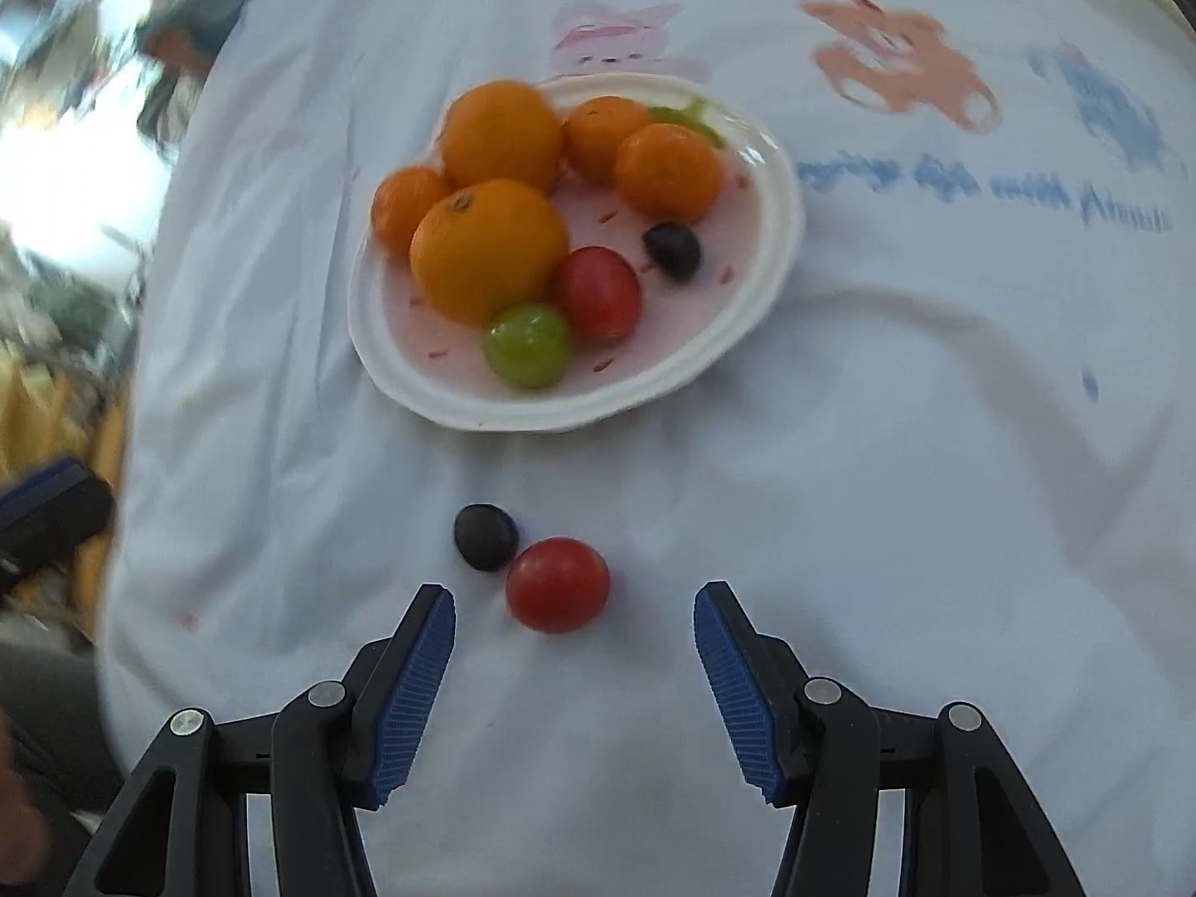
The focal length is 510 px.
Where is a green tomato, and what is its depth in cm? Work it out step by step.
Pixel: (527, 345)
Opposite edges: (527, 305), (527, 389)
Apparent size = 389 - 305 = 84 px
Real size: about 3.0 cm
Depth = focal length * real size / apparent size = 510 * 3.0 / 84 = 18.2 cm
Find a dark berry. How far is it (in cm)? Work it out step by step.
Pixel: (486, 532)
Opposite edges: (486, 504), (486, 571)
Apparent size = 571 - 504 = 67 px
Real size: about 2.3 cm
Depth = focal length * real size / apparent size = 510 * 2.3 / 67 = 17.5 cm
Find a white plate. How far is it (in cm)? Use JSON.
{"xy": [472, 401], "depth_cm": 17.9}
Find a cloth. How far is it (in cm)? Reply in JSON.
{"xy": [974, 468], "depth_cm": 12.7}
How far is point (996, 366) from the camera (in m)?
0.129
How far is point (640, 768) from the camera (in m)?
0.138
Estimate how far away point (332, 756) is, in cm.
6.4
